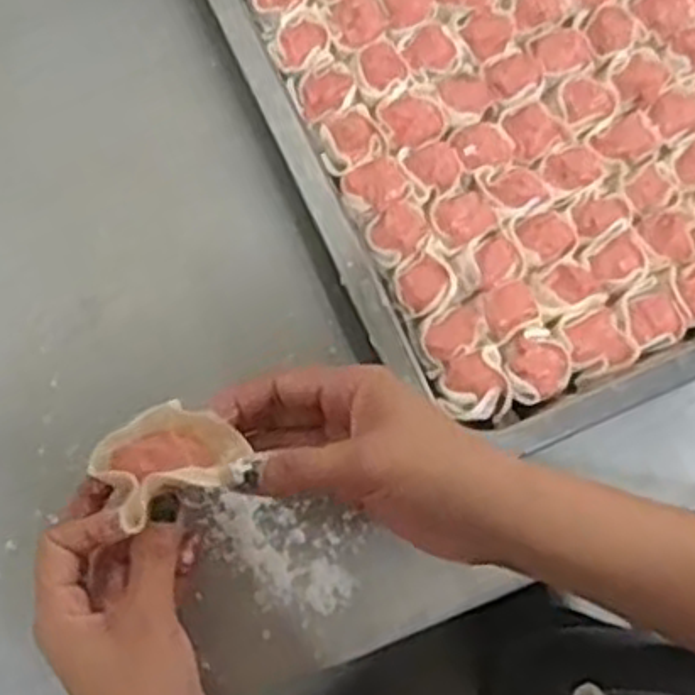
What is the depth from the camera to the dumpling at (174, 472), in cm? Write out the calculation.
Edge pixels: (110, 505), (246, 439)
Actual span across the line of sight ≈ 6.5 cm
Span in pixels = √((246 − 110)² + (505 − 439)²) = 151 px
Focal length ≈ 1030 px
Distance = focal length × actual span / span in pixels = 1030 × 6.5 / 151 = 44.3 cm
